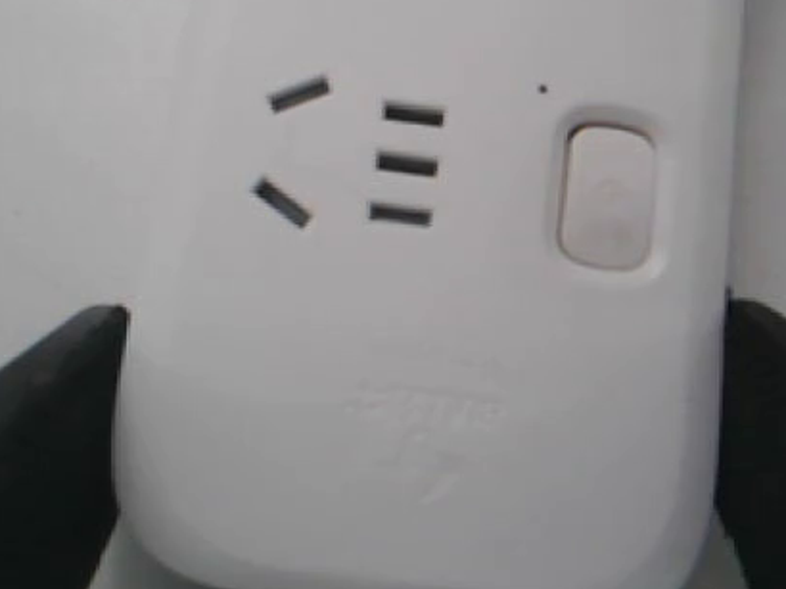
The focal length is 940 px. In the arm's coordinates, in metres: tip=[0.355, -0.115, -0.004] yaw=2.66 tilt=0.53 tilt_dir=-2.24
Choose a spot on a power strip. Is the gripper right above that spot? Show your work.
Power strip: pixel (420, 384)
Where the gripper would land: (427, 410)
Error right in the image ≈ -0.003 m
Error up in the image ≈ 0.005 m
Image right, in the arm's axes = (cos(yaw), sin(yaw)) = (cos(2.66), sin(2.66)) = (-0.886, 0.463)
Image up, in the arm's axes = (-sin(yaw), cos(yaw)) = (-0.463, -0.886)
Move = error right · image right + error up · image up = -0.003 · (-0.886, 0.463) + 0.005 · (-0.463, -0.886) = (0.000, -0.006) m
Target = tip + move = (0.355, -0.115) + (0.000, -0.006) = (0.355, -0.121) m
Distance to move = √(0.000² + (-0.006)²) = 0.006 m
Lined up (within 0.02 m)? 0.006 < 0.02, so yes
